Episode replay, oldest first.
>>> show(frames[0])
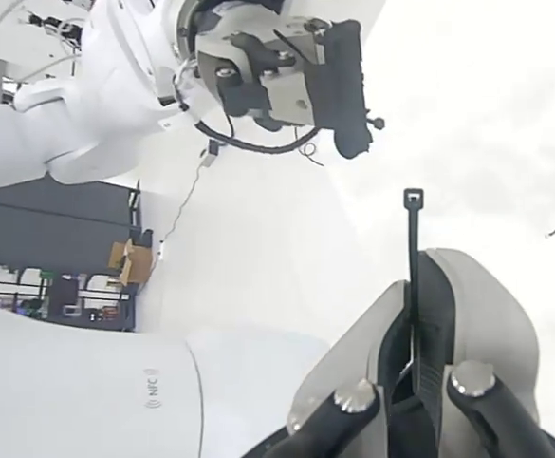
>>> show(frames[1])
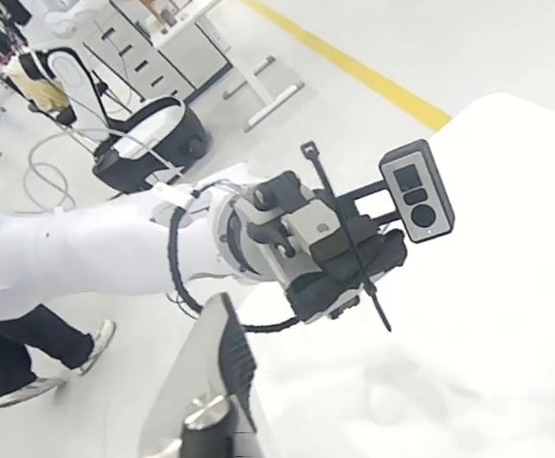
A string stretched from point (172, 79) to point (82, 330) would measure two hundred seven centimetres.
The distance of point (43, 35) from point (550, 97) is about two hundred fifty-six centimetres.
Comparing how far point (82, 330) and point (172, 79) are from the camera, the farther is point (172, 79).
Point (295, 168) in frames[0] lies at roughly two hundred fifty centimetres from the camera.
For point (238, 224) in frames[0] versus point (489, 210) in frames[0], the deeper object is point (238, 224) in frames[0].
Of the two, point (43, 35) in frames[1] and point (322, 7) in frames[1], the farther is point (322, 7) in frames[1].
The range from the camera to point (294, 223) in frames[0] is two hundred forty-one centimetres.
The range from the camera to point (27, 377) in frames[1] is two hundred fifty-nine centimetres.
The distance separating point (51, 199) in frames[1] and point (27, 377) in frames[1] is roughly one hundred eighty-six centimetres.
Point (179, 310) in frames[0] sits four hundred six centimetres from the camera.
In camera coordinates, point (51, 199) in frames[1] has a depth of four hundred twelve centimetres.
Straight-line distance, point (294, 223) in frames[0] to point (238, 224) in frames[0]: eighty-three centimetres.
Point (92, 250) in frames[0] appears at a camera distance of five hundred twenty-five centimetres.
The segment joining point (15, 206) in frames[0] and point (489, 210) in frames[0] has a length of five hundred twenty-six centimetres.
